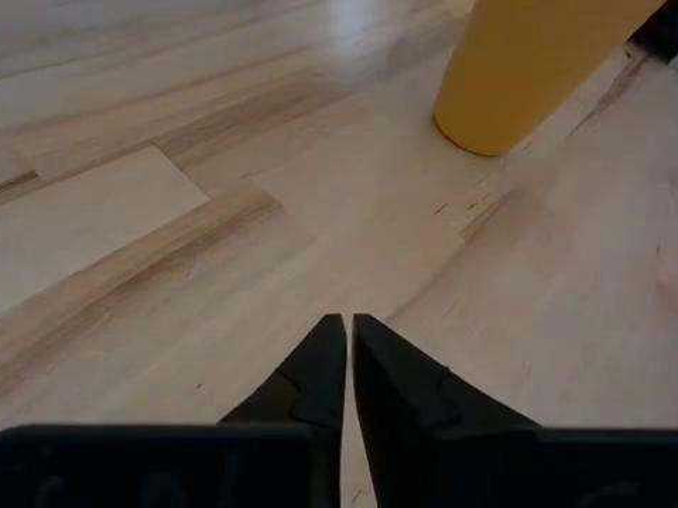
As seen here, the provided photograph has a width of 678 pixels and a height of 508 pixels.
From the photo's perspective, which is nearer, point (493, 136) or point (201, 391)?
point (201, 391)

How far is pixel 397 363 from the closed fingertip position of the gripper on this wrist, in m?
0.03

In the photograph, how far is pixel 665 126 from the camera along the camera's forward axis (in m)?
0.41

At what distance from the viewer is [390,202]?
245 millimetres

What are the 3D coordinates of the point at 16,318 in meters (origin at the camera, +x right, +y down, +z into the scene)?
(-0.111, 0.022, 0.150)

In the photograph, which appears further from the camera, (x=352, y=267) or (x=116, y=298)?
(x=352, y=267)

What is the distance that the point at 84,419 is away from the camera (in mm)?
139

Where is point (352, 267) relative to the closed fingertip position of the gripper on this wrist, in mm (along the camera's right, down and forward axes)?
(3, -14, 101)

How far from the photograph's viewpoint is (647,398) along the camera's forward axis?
0.22 metres

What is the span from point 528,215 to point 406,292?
11.1 centimetres

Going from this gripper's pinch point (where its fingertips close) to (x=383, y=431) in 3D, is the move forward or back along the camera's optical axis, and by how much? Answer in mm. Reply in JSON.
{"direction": "back", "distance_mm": 32}

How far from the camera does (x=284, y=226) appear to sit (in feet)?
0.69

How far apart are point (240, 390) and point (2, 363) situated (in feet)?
0.26

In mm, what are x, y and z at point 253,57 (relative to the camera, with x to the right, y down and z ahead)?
(-54, -123, 283)

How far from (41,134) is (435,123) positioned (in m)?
0.23

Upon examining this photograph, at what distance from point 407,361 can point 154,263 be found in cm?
13.3

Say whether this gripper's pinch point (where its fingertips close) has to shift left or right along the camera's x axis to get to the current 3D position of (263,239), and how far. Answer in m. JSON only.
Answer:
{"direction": "left", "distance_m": 0.037}

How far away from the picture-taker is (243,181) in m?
0.22

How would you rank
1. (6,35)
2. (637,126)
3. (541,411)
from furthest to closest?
(637,126) → (6,35) → (541,411)

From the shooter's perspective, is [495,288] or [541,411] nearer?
[541,411]

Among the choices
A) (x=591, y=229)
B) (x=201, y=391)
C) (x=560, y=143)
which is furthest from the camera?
(x=560, y=143)

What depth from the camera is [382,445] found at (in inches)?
3.11

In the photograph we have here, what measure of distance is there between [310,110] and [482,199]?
0.11 metres

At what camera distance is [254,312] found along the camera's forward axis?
0.594 ft

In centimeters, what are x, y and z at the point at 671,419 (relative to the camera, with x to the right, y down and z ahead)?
(15.3, 7.7, 21.9)

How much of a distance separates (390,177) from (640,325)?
0.15 meters

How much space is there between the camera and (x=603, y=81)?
1.416 ft
